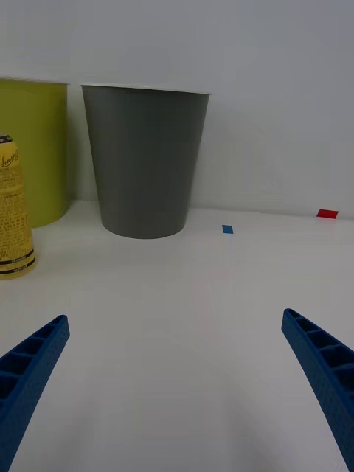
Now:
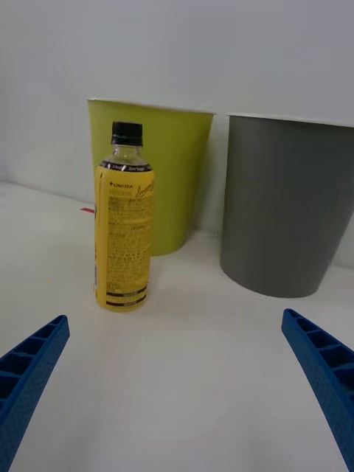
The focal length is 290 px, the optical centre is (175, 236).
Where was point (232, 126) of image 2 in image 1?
[86, 95]
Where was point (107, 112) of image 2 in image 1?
out of view
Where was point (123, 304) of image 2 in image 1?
[13, 271]
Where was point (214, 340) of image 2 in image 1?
[103, 279]
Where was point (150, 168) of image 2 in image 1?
[10, 139]
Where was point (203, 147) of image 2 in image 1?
[64, 117]
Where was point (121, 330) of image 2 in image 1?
[16, 292]
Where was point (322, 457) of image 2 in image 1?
[185, 328]
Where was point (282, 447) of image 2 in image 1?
[159, 330]
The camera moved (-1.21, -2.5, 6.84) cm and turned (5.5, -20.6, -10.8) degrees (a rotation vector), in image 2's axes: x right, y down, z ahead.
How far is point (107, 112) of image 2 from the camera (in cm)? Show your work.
Same point in image 1: out of view, so can't triangulate
Estimated depth ≈ 38.6 cm
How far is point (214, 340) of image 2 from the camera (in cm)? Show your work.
Same point in image 1: (103, 279)
Lens distortion: small
With the camera's turn undone = (103, 279) rotated by (-5.5, 20.6, 10.8) degrees = (199, 302)
Parallax in y = 302 − 340 = -38 px
Pixels from centre = 302 − 236 = 66 px
Depth = (focal length × move down − pixels from centre × move ahead) / parallax = (290 × (-2.5) − 66 × 6.84) / (-38) = (-725 − 451.44) / (-38) = -1176.44 / (-38) = 31.0 cm
